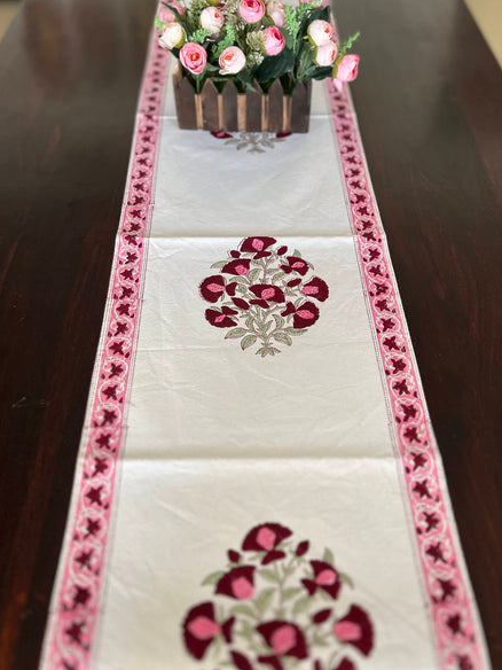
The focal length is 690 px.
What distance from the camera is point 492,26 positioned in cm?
347

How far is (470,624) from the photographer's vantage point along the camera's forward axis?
0.77m

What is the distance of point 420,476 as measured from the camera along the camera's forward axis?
34.9 inches

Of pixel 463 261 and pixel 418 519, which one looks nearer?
pixel 418 519

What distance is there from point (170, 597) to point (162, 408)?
0.26 meters

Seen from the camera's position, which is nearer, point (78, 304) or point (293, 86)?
point (78, 304)

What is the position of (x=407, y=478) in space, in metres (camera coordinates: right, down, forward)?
(0.20, 0.18, 0.88)

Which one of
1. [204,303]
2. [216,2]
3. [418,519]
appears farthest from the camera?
[216,2]

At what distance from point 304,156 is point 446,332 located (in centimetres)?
51

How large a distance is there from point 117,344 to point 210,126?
58cm

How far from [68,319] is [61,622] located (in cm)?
47

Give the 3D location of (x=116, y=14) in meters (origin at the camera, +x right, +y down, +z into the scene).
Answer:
(-0.36, -0.85, 1.83)

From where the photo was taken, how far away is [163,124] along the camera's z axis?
1.46 m

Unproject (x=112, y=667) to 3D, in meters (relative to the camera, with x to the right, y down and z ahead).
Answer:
(-0.15, 0.36, 0.75)

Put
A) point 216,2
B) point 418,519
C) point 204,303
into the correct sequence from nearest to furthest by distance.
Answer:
point 418,519
point 204,303
point 216,2

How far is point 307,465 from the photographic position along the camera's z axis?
35.3 inches

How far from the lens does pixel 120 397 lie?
0.97 metres

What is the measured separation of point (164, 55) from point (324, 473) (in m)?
1.20

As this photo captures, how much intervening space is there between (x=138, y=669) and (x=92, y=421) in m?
0.33

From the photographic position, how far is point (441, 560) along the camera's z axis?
2.67 feet

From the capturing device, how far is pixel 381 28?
1.75 m

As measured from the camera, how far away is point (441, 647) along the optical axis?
0.75 m

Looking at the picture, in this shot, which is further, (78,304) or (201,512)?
(78,304)
